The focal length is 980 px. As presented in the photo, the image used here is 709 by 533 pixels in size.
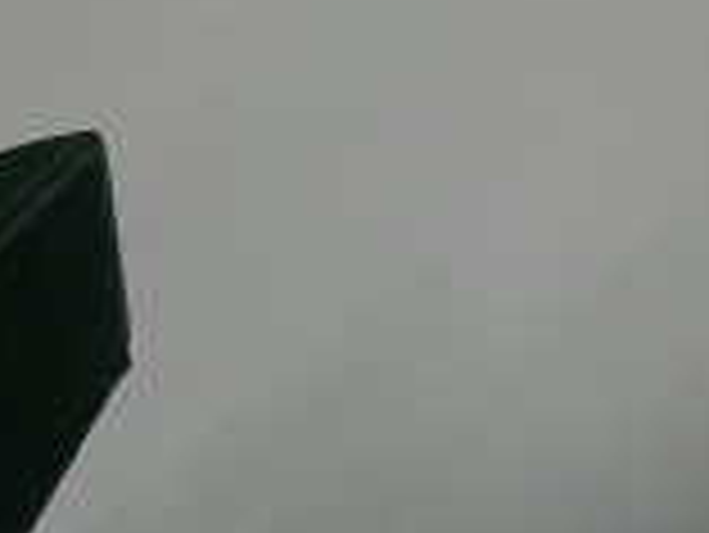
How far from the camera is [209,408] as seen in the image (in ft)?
0.558

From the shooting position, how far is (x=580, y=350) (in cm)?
15.2

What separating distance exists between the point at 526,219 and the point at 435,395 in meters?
0.037

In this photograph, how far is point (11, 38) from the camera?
0.897 ft

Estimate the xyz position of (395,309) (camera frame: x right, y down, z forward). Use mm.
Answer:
(8, 7, 170)

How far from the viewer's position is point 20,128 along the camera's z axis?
243 millimetres

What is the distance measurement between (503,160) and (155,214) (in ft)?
0.238

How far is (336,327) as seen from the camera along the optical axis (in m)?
0.172

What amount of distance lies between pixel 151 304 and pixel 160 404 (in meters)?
0.023

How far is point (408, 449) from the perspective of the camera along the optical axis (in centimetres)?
15.2

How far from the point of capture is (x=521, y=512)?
0.457 ft

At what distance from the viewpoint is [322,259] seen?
183mm

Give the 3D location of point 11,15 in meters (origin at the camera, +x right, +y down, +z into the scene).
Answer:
(-0.094, -0.070, 0.282)

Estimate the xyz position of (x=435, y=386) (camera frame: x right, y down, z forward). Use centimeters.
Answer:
(1.3, 1.9, 15.7)

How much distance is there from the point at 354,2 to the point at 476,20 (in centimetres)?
3.4

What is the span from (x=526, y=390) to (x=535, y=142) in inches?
2.14

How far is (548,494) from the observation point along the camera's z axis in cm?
13.9
